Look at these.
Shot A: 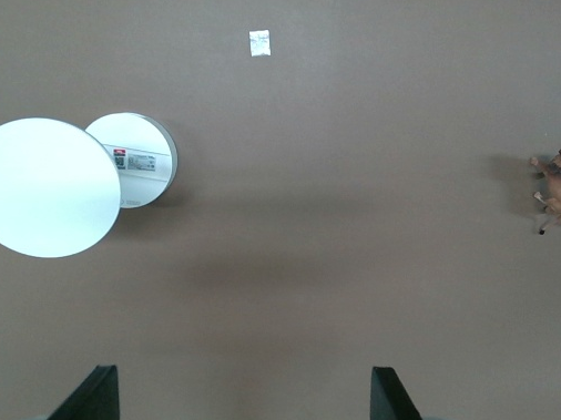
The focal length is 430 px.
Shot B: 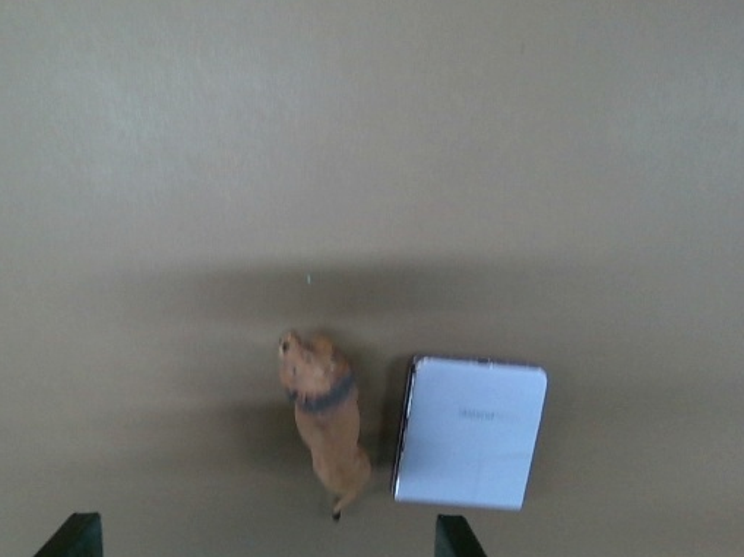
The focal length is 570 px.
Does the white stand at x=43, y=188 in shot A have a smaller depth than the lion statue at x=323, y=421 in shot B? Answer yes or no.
no

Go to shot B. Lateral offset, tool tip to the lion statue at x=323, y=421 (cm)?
right 1.9

